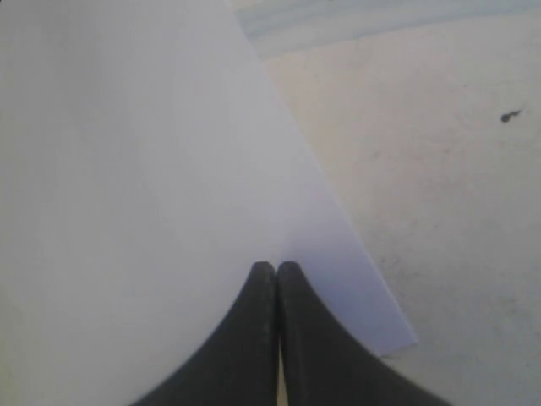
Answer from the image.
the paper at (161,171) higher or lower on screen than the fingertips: Higher.
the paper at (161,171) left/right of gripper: Left.
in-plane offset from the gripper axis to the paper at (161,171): Left by 41mm / up by 25mm.
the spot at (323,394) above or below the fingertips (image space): Below.
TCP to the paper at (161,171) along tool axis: 45mm.
